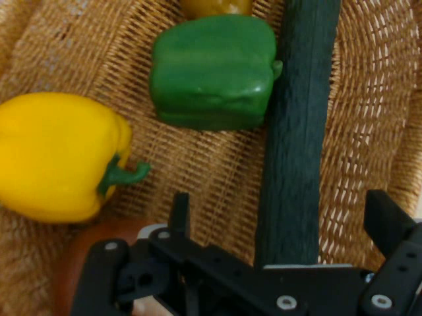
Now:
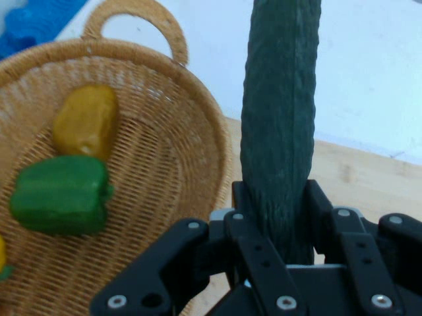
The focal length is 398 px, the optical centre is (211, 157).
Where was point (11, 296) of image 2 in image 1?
[132, 202]
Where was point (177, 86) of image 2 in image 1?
out of view
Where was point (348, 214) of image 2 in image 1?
out of view
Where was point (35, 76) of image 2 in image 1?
out of view
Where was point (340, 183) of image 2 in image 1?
out of view
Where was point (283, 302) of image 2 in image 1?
on the gripper
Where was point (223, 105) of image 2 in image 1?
out of view
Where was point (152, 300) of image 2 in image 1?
on the gripper
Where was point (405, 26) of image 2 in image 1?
out of view
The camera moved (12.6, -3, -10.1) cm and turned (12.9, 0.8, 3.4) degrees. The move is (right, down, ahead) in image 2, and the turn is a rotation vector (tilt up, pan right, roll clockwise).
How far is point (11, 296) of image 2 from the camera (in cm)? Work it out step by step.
In image 1: (132, 202)
Lens distortion: small
With the camera's turn undone = (132, 202) rotated by (-12.9, -0.8, -3.4) degrees = (127, 302)
Disparity in x = 127 - 11 = 116 px
Pixels from centre = 127 - 211 = -84 px
Depth = (focal length × move right - pixels from centre × move ahead) / disparity = (398 × 12.6 - (-84) × (-10.1)) / 116 = (5014.8 - 848.4) / 116 = 4166.4 / 116 = 35.9 cm
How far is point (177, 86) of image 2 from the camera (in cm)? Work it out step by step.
In image 1: out of view, so can't triangulate
Depth by eye ≈ 41.1 cm
